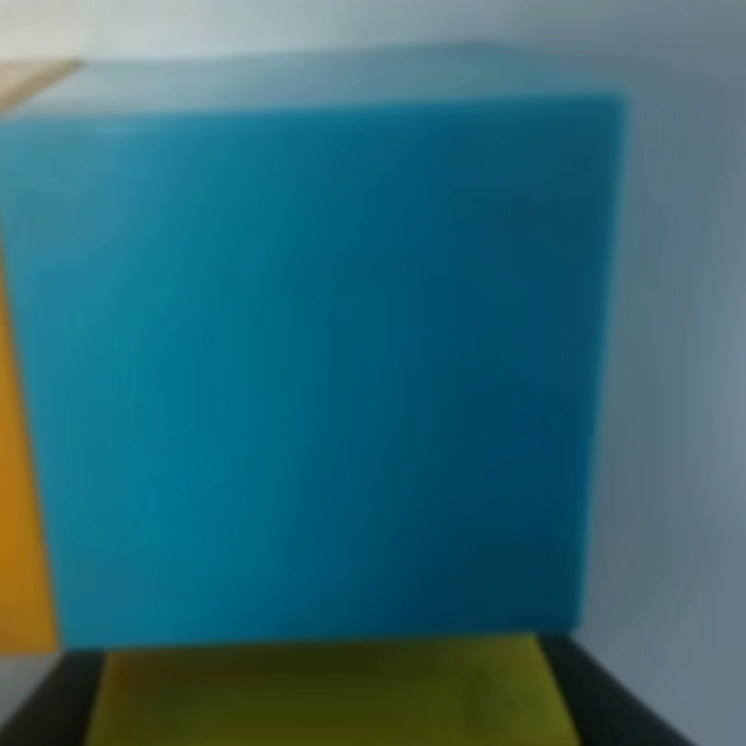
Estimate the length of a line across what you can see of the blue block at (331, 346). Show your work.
Real size ~ 4.0 cm
Opposite edges: (21, 357), (603, 337)
Size in pixels = sqrt((603 - 21)**2 + (357 - 337)**2) = 582 px
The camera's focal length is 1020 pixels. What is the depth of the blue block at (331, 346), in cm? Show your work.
Depth = focal length * real size / size in pixels = 1020 * 4.0 / 582 = 7.0 cm
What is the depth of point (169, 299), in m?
0.069
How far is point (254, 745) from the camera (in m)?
0.091
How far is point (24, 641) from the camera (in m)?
0.079
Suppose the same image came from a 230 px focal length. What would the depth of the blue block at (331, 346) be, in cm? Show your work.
Depth = focal length * real size / size in pixels = 230 * 4.0 / 582 = 1.6 cm
